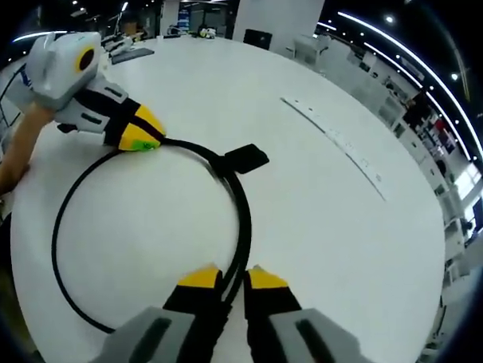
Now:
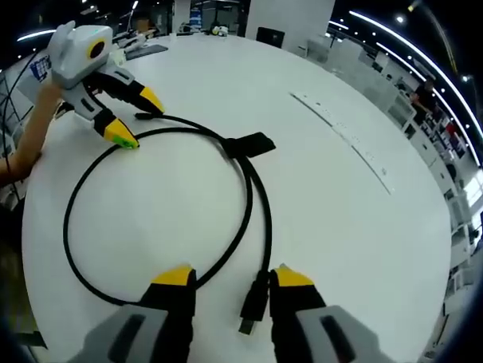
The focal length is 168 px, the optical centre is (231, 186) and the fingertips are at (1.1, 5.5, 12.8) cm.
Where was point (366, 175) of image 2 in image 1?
[361, 184]
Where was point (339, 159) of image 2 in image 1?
[334, 168]
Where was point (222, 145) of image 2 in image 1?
[210, 164]
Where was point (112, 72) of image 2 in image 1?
[102, 88]
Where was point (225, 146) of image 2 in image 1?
[214, 165]
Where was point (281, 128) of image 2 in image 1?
[273, 137]
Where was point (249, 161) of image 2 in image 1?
[238, 179]
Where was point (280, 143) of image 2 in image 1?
[273, 152]
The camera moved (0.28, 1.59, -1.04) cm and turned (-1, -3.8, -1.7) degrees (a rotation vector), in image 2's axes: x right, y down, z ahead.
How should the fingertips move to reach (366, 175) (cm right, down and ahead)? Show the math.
Same point in image 1: (361, 184)
Lens distortion: too large to triangulate
Estimated depth ~ 20.3 cm
Right of the camera ~ 21.5 cm
Down from the camera ~ -1.8 cm
Offset = (right, down, depth) - fingertips = (21.5, -1.8, 20.3) - (1.1, 5.5, 12.8) = (20.4, -7.3, 7.5) cm
Would the fingertips close on that exact spot? no
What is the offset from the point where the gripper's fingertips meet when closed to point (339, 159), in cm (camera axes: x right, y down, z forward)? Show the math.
Same point in image 1: (334, 168)
Lens distortion: too large to triangulate
Estimated depth ~ 21.3 cm
Right of the camera ~ 16.3 cm
Down from the camera ~ -4.2 cm
Offset = (right, down, depth) - fingertips = (16.3, -4.2, 21.3) - (1.1, 5.5, 12.8) = (15.2, -9.7, 8.5) cm
Would the fingertips close on that exact spot? no
